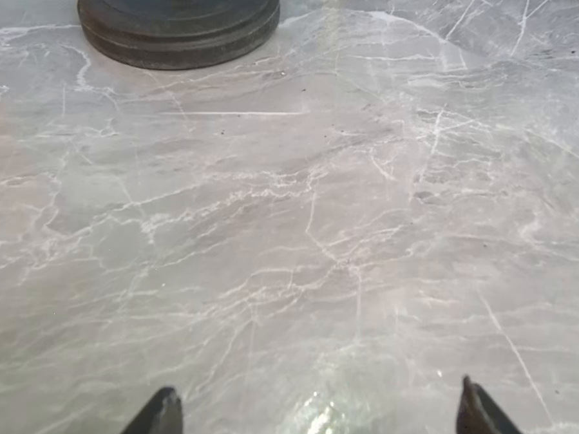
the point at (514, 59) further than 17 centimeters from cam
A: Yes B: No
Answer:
A: Yes
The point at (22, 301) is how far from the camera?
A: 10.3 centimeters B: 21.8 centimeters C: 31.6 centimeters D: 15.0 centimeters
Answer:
D: 15.0 centimeters
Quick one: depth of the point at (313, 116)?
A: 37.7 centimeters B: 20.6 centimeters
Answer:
B: 20.6 centimeters
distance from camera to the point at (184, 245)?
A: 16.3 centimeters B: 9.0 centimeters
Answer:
A: 16.3 centimeters
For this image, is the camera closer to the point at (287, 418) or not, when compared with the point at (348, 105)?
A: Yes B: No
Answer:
A: Yes
